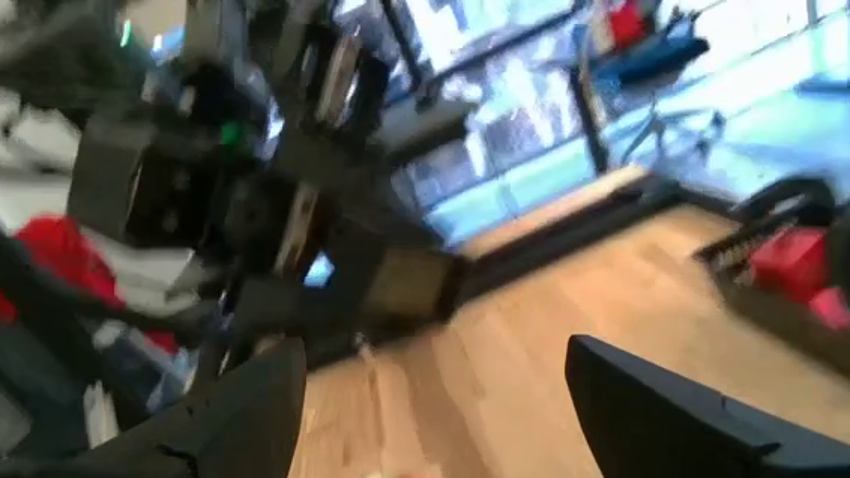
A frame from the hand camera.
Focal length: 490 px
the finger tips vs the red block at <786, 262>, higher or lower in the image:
lower
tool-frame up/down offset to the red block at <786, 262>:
down 5.8 cm
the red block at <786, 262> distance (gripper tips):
34.8 cm
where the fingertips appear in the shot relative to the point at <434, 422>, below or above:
above
